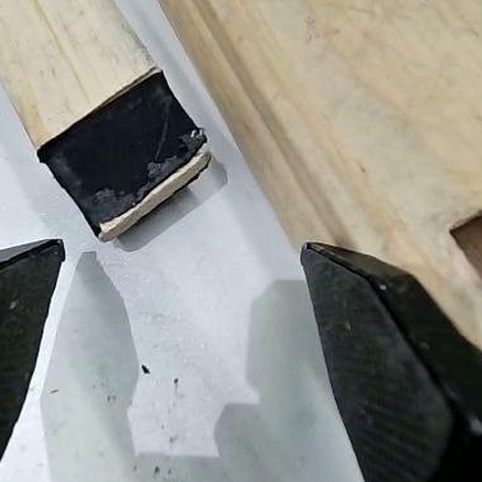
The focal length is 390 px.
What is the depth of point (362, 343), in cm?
6.9
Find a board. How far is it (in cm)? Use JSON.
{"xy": [105, 120], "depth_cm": 10.5}
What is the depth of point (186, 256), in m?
0.12
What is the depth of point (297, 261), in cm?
11.3
